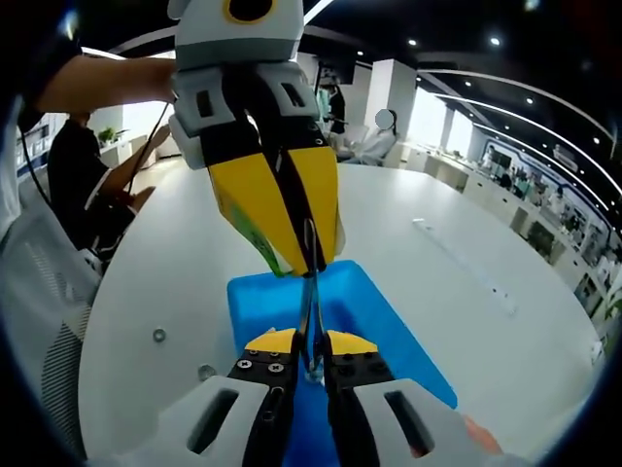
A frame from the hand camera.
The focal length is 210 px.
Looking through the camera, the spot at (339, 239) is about 2.9 in away.
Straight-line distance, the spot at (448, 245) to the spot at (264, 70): 16.4 in.
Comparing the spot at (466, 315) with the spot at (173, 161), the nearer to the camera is the spot at (466, 315).
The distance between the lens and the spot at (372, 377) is 2.4 in.
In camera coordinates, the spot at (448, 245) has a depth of 13.9 in.
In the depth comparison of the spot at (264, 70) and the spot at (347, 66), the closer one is the spot at (264, 70).
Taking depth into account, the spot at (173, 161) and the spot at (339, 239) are 170.0 in apart.
